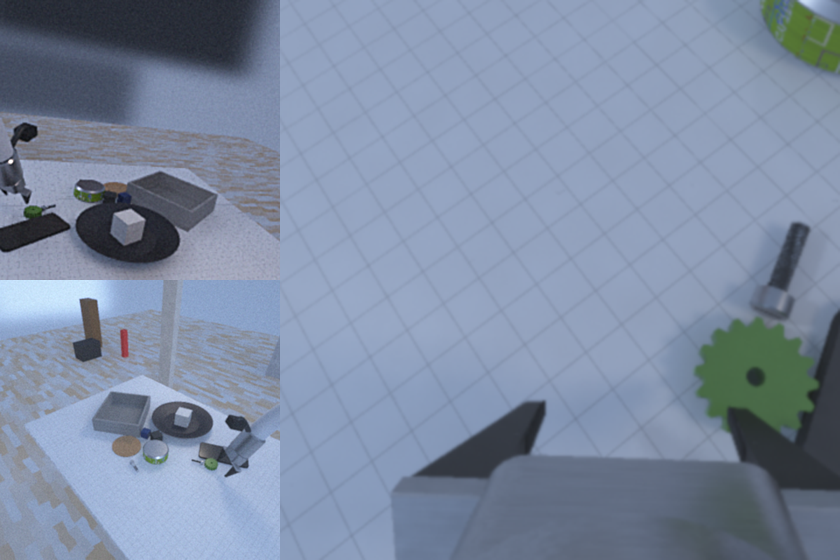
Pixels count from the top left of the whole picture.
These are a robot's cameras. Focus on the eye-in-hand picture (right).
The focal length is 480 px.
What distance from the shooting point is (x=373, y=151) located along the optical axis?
0.231 m

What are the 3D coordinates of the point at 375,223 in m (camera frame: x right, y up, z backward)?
(-0.078, 0.025, -0.221)

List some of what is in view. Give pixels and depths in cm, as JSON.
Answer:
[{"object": "bolt", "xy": [776, 294], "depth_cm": 16.0}, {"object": "gear", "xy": [773, 374], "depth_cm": 15.5}]

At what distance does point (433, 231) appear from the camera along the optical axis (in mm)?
213

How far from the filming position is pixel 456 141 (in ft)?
0.731

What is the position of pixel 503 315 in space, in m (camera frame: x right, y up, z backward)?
(-0.021, -0.014, -0.197)

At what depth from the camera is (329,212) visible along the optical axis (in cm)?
22.7

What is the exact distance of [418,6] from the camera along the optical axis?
249 millimetres

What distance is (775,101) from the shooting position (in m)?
0.194

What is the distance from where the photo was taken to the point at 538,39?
229 mm

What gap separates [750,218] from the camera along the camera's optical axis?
184 millimetres
